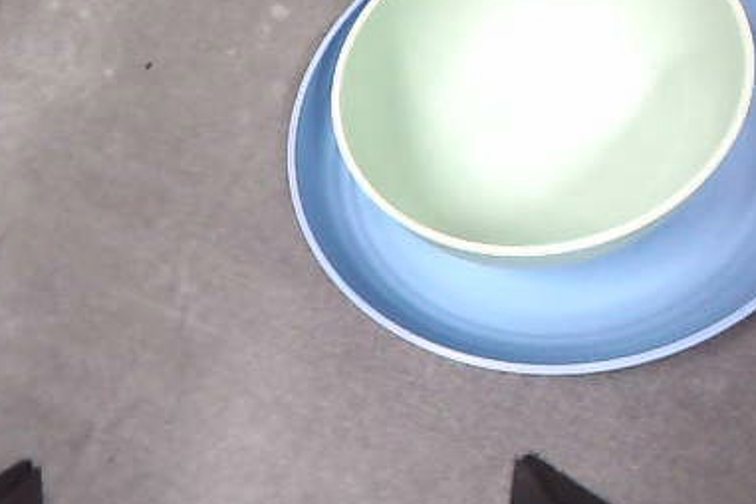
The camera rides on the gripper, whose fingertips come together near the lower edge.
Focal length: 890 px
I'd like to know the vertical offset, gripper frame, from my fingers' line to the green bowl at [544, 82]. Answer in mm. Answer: Moving 13 mm up aligns it.
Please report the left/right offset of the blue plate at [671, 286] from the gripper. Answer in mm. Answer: Approximately 138 mm to the right.
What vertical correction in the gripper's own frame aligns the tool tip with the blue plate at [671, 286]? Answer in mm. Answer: You'd move 46 mm down.
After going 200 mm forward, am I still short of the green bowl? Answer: yes
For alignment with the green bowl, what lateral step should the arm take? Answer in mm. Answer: About 109 mm to the right, I think.
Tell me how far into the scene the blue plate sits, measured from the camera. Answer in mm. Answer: 315 mm from the camera.
